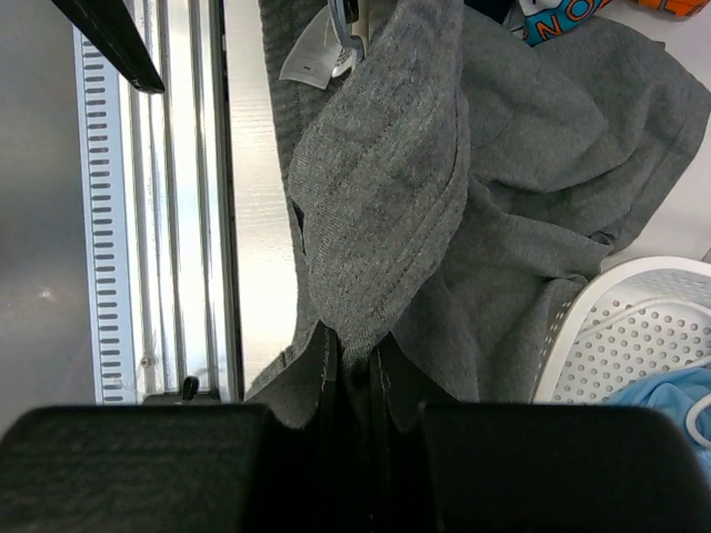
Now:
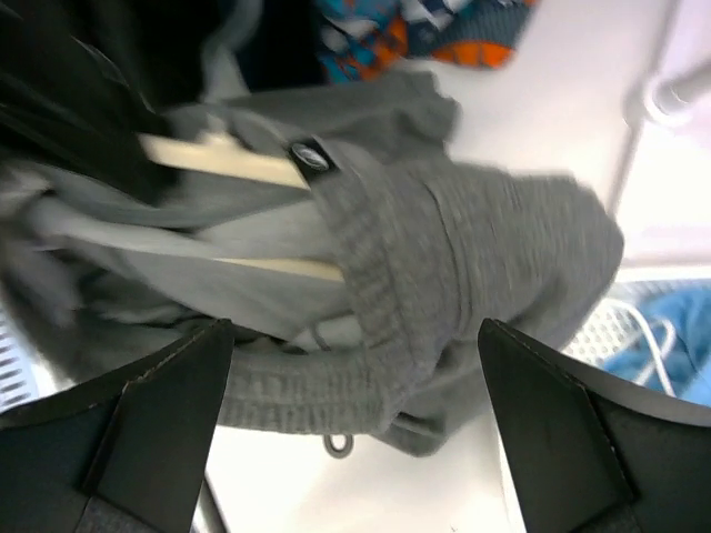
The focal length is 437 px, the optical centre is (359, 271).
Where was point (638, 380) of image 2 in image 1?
[707, 398]
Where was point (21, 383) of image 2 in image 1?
[109, 197]
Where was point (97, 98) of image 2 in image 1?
out of view
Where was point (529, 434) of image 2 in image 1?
on the gripper
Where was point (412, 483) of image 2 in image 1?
hidden
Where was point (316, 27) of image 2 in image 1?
out of view
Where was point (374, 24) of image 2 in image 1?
out of view
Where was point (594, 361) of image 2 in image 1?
[661, 367]
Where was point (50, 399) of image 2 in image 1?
on the gripper
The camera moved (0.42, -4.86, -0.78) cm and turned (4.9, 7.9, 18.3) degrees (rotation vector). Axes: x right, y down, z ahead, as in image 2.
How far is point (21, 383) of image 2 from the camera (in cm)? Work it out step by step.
In image 1: (109, 197)
Lens distortion: small
Corrected for the turn = (109, 197) rotated by (-4.9, -7.9, -18.3) degrees = (17, 329)
Parallax in y = 329 - 383 = -54 px
Pixels from centre = 329 - 271 = 58 px
Depth = (focal length × move down - pixels from centre × move ahead) / parallax = (437 × (-4.86) - 58 × (-0.78)) / (-54) = (-2123.82 - (-45.24)) / (-54) = -2078.58 / (-54) = 38.5 cm
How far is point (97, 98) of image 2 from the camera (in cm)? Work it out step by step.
In image 1: out of view, so can't triangulate
Depth ≈ 14.6 cm
